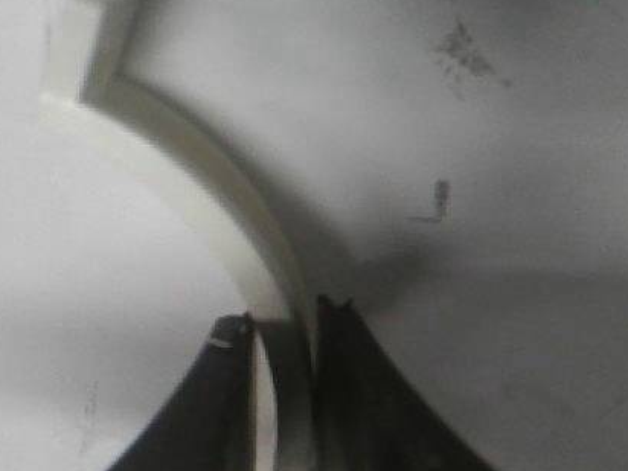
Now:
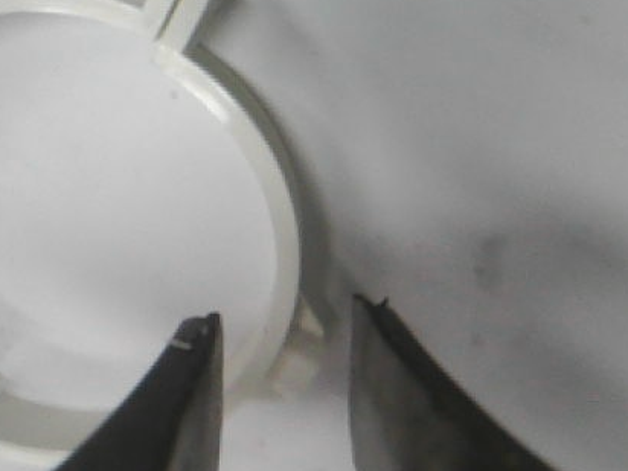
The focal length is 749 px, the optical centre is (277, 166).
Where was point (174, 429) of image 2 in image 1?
on the gripper
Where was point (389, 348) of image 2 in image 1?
on the gripper
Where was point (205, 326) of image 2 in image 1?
on the gripper
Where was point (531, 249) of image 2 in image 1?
out of view
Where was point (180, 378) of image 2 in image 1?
on the gripper
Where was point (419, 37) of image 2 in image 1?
out of view
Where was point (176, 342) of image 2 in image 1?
on the gripper
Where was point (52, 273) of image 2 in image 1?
out of view
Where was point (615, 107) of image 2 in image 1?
out of view
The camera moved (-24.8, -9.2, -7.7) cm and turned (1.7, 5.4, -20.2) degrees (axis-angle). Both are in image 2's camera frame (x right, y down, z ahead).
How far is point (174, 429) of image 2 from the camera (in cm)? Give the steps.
Match in image 1: it moves with the camera, so can't triangulate
Depth by eye ≈ 8.1 cm
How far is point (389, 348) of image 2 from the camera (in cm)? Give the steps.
Match in image 1: it moves with the camera, so can't triangulate
Depth by eye ≈ 9.8 cm
